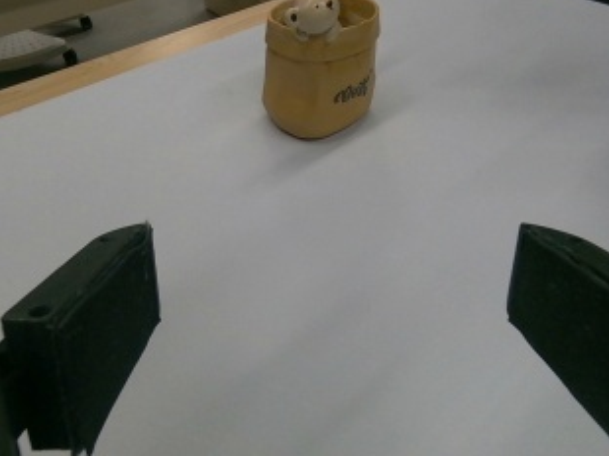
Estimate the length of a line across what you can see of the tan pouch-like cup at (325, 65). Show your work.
Real size ≈ 7.5 cm
Endpoints: (266, 63), (374, 67)
Size in pixels = √((374 - 266)² + (67 - 63)²) = 108 px
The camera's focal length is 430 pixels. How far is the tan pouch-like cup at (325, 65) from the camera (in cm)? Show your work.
Distance = focal length × real size / size in pixels = 430 × 7.5 / 108 = 29.9 cm
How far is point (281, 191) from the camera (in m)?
0.278
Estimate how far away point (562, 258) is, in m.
0.079
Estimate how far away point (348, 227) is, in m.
0.255
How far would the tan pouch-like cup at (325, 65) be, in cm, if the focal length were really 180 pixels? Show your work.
Distance = focal length × real size / size in pixels = 180 × 7.5 / 108 = 12.5 cm
